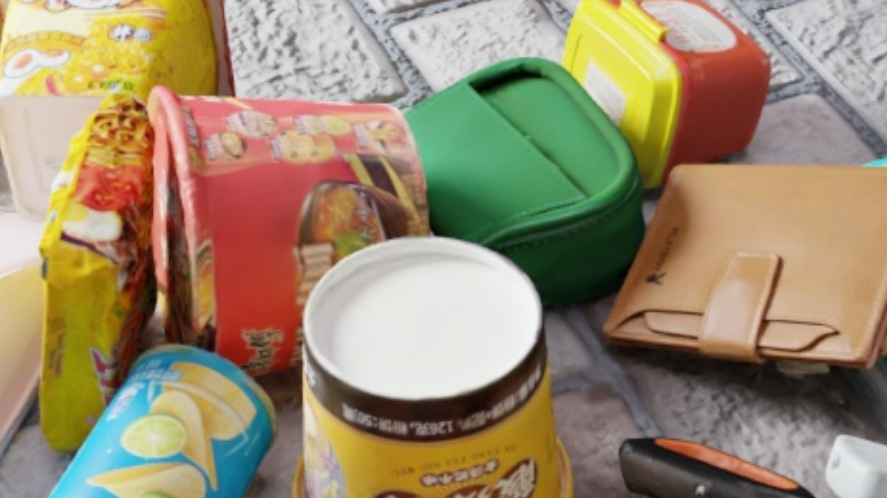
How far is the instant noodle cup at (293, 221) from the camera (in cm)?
78.9
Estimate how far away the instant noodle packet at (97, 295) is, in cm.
76.4
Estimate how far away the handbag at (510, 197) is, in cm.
85.2
